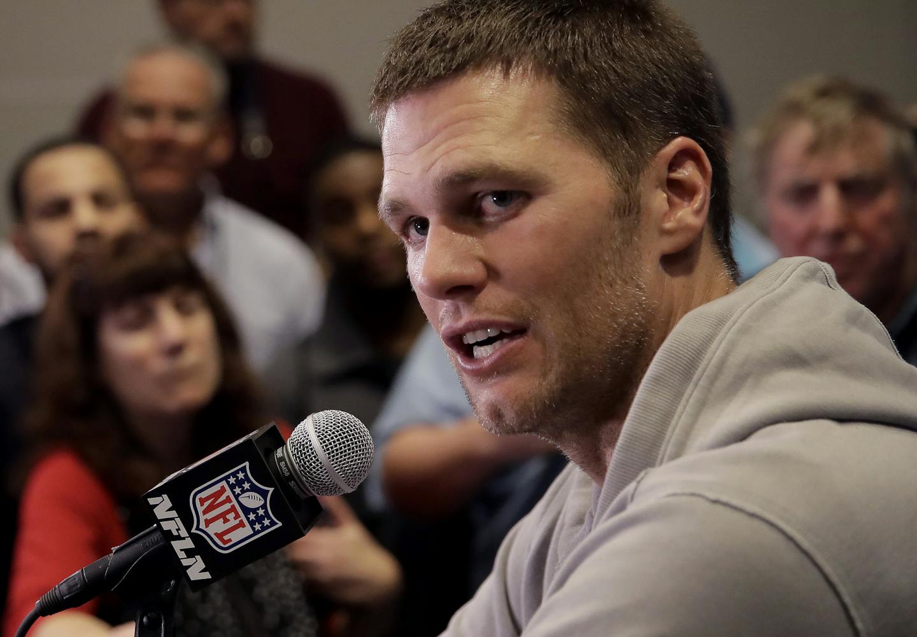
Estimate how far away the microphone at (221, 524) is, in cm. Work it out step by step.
Edge pixels: (29, 616), (373, 441)
True size parallel to the image plane ≈ 40.9 cm
Size in the image = √((373 - 29)² + (616 - 441)²) = 386 px
Focal length ≈ 1130 px
Distance = focal length · true size / size in the image = 1130 · 40.9 / 386 = 119.7 cm
